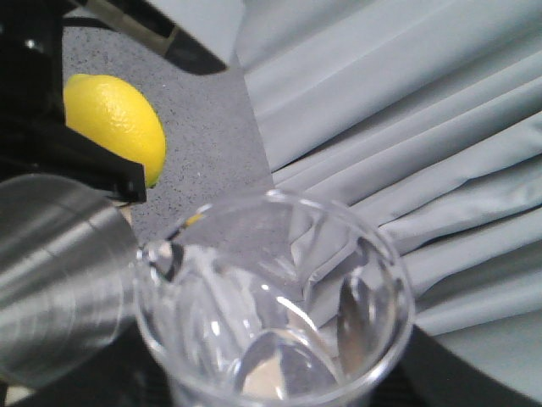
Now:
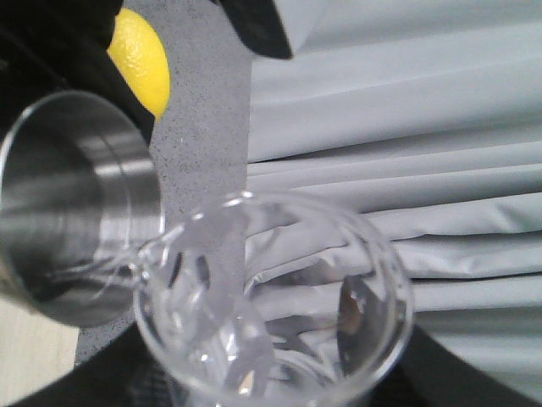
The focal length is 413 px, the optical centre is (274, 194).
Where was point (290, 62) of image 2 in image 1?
[279, 63]
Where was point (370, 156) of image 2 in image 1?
[387, 123]
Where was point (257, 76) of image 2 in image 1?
[253, 88]
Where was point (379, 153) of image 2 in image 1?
[395, 117]
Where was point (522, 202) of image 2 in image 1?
out of view
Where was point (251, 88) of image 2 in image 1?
[251, 101]
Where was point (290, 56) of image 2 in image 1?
[223, 66]
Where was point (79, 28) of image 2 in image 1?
[30, 114]
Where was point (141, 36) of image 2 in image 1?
[118, 95]
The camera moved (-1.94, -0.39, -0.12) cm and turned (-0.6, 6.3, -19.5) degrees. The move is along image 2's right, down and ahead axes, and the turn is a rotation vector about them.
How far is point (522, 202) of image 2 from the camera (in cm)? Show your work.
In image 1: out of view, so can't triangulate
Estimated depth ≈ 49.9 cm
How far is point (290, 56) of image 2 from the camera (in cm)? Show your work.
In image 1: (223, 66)
Lens distortion: small
With the camera's turn undone = (223, 66) rotated by (0.6, -6.3, 19.5) degrees = (224, 42)
Disparity in x = 224 - 290 = -66 px
Pixels from centre = 224 - 274 = -50 px
Depth = (focal length × move right - pixels from centre × move ahead) / disparity = (413 × (-1.94) - (-50) × (-0.12)) / (-66) = (-801.22 - 6) / (-66) = -807.22 / (-66) = 12.2 cm
